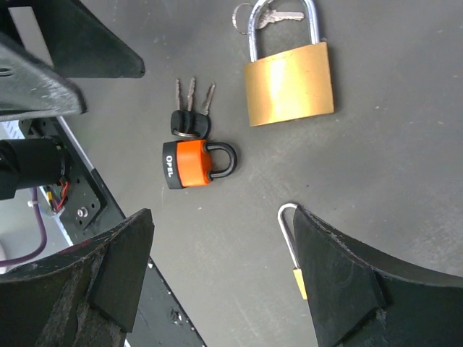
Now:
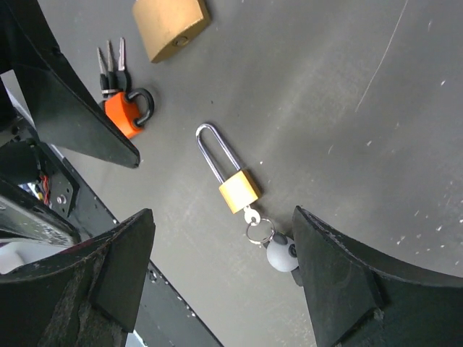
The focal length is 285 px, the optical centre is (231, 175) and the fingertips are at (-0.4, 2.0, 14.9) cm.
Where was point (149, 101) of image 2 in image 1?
[232, 159]
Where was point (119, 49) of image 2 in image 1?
[208, 94]
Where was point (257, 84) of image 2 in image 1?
[366, 189]
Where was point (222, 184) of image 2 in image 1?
[296, 268]
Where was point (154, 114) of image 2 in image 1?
[233, 173]
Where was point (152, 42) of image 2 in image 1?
[261, 110]
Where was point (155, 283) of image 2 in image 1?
[179, 324]
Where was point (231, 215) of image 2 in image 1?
[297, 296]
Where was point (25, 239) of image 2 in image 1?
out of view
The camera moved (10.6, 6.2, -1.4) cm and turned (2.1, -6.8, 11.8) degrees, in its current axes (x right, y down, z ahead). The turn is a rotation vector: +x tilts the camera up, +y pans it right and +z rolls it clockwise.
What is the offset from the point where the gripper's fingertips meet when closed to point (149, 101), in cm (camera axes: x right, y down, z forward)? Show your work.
Match in image 1: (232, 159)
Lens distortion: small
With the camera's turn undone = (232, 159) rotated by (-2.1, 6.8, -11.8) degrees = (263, 166)
Shift in x = 263 - 149 = 114 px
Pixels from centre = 263 - 231 = 32 px
Depth = (focal length * move right - pixels from centre * move ahead) / shift = (285 * 10.6 - 32 * (-1.4)) / 114 = (3021 - (-44.8)) / 114 = 3065.8 / 114 = 26.9 cm
Right of the camera = (x - centre x) * depth / focal length = (149 - 231) * 26.9 / 285 = -7.7 cm
Down from the camera = (y - centre y) * depth / focal length = (101 - 175) * 26.9 / 285 = -7.0 cm
From the fingertips = (right, down, depth) - fingertips = (-7.7, -7.0, 26.9) - (-0.4, 2.0, 14.9) = (-7.3, -9.0, 12.0) cm
Between the fingers? no
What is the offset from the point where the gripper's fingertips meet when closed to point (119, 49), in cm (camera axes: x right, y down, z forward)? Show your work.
Match in image 1: (208, 94)
Lens distortion: small
With the camera's turn undone = (208, 94) rotated by (-2.1, 6.8, -11.8) degrees = (227, 108)
Shift in x = 227 - 119 = 108 px
Pixels from centre = 227 - 231 = -4 px
Depth = (focal length * move right - pixels from centre * move ahead) / shift = (285 * 10.6 - (-4) * (-1.4)) / 108 = (3021 - 5.6) / 108 = 3015.4 / 108 = 27.9 cm
Right of the camera: about -11.1 cm
Down from the camera: about -12.5 cm
From the fingertips = (right, down, depth) - fingertips = (-11.1, -12.5, 27.9) - (-0.4, 2.0, 14.9) = (-10.7, -14.5, 13.0) cm
Between the fingers? no
